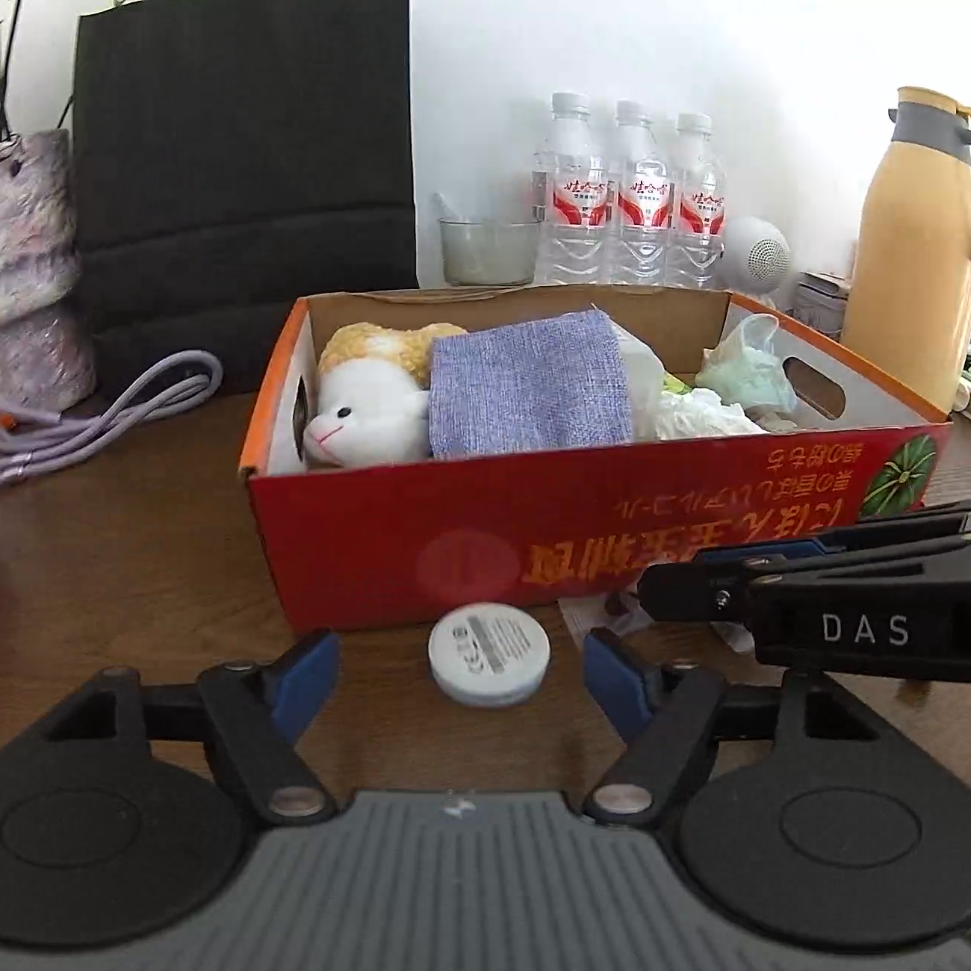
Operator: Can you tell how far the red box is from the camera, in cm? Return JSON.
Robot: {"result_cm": 19.1}
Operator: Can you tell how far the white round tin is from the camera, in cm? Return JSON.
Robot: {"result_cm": 18.0}
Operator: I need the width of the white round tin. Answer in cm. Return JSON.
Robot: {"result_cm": 4.1}
